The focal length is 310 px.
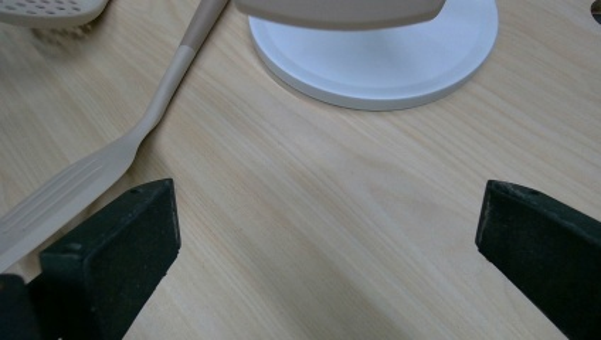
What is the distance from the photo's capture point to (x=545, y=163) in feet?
0.677

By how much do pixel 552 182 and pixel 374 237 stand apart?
0.410 ft

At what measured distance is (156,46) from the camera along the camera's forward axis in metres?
0.264

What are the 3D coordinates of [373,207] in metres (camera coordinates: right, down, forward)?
(0.047, 0.024, 0.196)

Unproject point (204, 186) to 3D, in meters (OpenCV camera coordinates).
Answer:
(-0.063, 0.011, 0.206)

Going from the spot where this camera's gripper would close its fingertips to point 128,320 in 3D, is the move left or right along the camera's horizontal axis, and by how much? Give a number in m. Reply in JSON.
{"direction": "left", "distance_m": 0.046}

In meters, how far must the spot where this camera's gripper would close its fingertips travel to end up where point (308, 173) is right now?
0.096

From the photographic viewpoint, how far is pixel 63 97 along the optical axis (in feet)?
0.795

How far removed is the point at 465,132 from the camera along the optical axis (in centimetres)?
21.8

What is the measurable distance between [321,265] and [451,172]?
10.7cm

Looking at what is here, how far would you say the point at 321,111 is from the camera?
0.229 m

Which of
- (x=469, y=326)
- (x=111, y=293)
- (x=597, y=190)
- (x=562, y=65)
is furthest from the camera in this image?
(x=562, y=65)

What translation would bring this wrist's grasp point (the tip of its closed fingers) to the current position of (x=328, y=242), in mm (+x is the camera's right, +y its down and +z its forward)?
(8, 38, 75)

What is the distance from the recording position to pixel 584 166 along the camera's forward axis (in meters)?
0.205

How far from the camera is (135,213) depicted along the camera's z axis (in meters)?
0.069

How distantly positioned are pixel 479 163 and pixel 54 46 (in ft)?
1.172

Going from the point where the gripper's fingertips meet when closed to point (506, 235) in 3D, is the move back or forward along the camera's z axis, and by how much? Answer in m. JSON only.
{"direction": "back", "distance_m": 0.031}

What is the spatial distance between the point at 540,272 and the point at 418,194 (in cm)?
12.9

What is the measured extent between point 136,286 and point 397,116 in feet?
0.659

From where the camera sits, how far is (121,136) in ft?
0.705

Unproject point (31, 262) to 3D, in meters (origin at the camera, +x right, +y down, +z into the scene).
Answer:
(-0.164, 0.057, 0.187)

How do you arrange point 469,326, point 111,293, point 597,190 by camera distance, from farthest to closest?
point 597,190, point 469,326, point 111,293

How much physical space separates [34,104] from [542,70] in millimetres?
400

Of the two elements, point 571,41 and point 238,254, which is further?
point 571,41

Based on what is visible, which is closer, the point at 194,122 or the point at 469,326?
the point at 469,326

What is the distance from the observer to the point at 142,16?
281 millimetres

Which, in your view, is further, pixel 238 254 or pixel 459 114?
pixel 459 114
